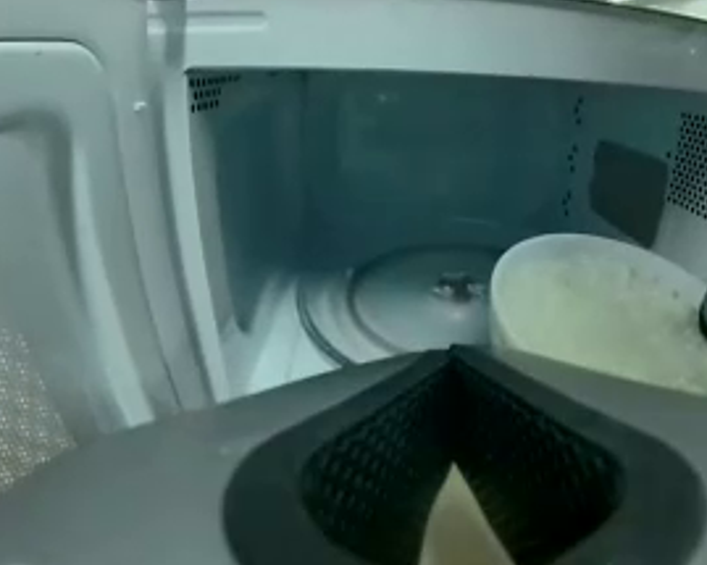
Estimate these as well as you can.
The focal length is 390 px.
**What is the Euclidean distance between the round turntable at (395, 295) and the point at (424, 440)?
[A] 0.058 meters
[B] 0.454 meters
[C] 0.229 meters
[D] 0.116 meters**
[C] 0.229 meters

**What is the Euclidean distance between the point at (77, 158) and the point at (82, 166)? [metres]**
0.003 meters.

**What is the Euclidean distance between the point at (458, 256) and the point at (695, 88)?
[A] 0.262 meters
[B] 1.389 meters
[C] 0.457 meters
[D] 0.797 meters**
[A] 0.262 meters

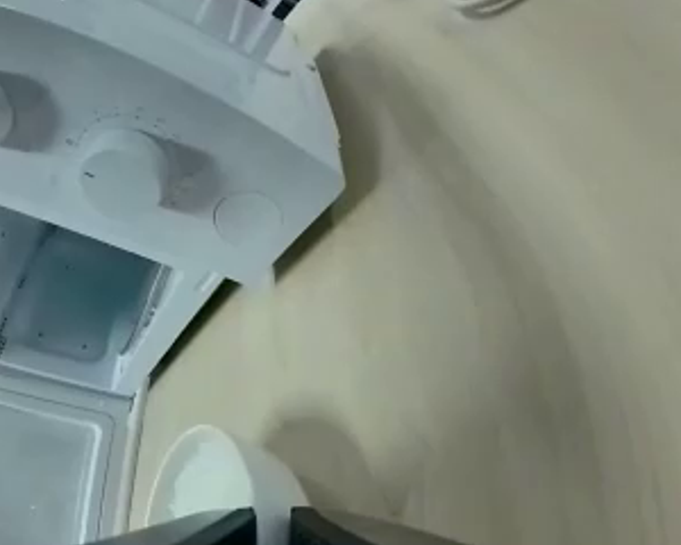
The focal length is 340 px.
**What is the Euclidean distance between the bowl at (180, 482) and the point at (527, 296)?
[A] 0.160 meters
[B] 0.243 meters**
[A] 0.160 meters

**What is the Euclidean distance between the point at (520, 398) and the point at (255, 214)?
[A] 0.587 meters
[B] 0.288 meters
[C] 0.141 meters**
[C] 0.141 meters

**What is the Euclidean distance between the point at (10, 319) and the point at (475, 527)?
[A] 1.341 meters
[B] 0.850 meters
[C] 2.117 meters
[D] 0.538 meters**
[D] 0.538 meters

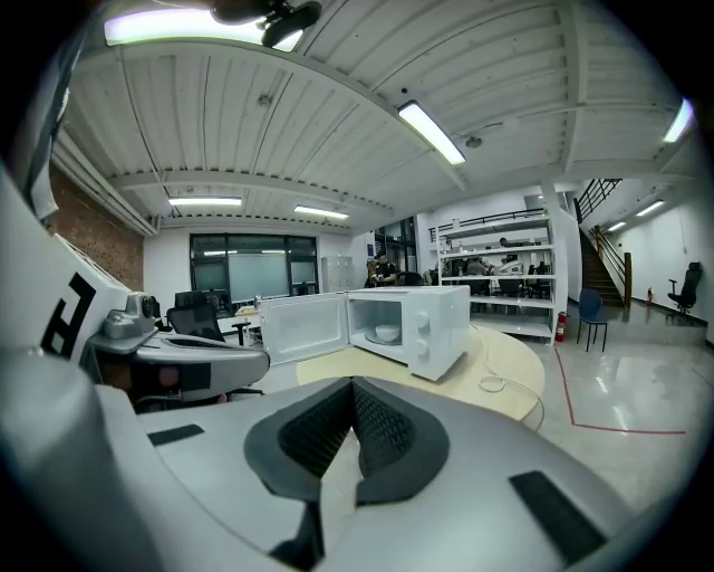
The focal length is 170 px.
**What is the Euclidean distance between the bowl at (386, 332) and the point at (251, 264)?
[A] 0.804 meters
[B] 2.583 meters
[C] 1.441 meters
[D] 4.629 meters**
[D] 4.629 meters

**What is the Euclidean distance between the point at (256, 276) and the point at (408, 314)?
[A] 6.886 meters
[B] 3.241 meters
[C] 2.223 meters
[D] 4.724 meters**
[D] 4.724 meters

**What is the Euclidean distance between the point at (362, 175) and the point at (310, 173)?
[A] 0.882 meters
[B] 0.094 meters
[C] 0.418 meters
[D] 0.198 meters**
[A] 0.882 meters

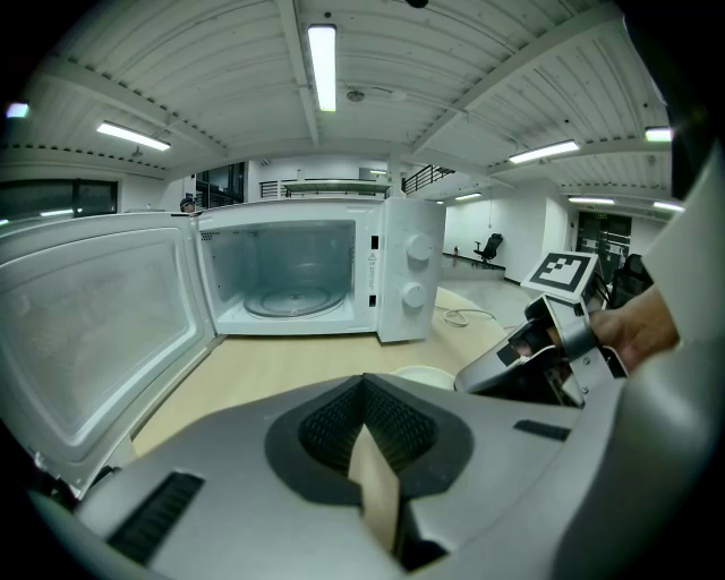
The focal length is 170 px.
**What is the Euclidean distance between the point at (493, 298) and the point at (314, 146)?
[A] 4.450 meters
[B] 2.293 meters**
[A] 4.450 meters

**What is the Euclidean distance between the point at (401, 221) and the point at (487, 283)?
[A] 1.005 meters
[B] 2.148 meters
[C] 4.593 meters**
[C] 4.593 meters

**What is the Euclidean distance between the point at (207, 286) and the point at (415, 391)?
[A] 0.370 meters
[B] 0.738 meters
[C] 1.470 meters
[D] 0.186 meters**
[A] 0.370 meters

